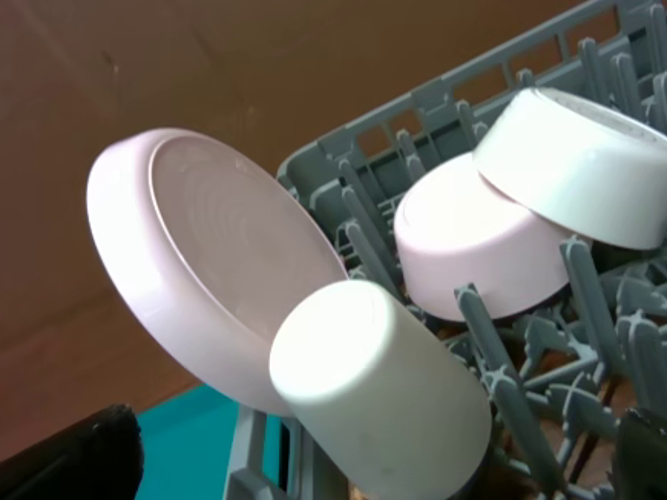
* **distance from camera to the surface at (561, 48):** 16 inches.
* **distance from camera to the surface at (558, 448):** 9 inches.
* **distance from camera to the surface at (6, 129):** 24 inches.
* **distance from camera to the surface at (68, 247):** 27 inches.
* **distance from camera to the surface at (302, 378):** 7 inches.
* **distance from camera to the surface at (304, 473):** 9 inches.
